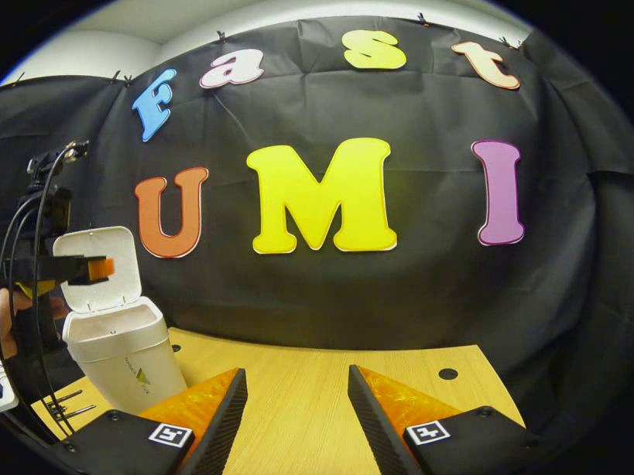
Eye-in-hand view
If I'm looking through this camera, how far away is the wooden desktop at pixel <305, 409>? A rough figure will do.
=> About 42 centimetres.
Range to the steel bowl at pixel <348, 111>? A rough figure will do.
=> The camera can't see the steel bowl from here.
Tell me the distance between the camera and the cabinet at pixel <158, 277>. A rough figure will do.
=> I'd need a view that shows the cabinet, and this one doesn't.
